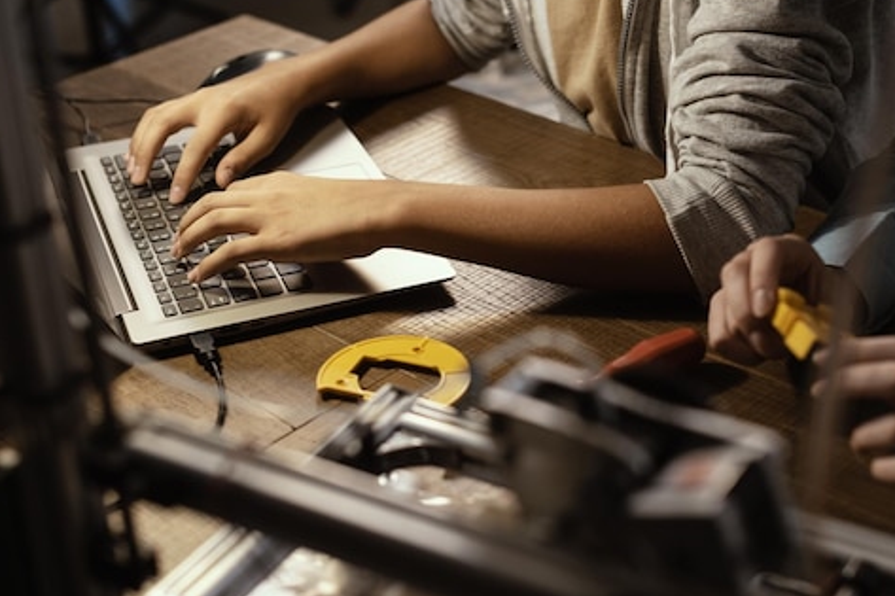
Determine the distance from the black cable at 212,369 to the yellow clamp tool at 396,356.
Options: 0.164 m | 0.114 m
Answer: 0.114 m
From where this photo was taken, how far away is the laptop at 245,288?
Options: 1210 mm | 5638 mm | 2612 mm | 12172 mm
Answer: 1210 mm
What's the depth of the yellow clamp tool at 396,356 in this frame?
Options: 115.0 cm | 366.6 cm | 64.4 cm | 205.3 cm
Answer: 115.0 cm
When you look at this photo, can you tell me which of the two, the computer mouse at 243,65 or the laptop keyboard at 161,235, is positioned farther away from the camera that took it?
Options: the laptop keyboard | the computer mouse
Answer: the computer mouse
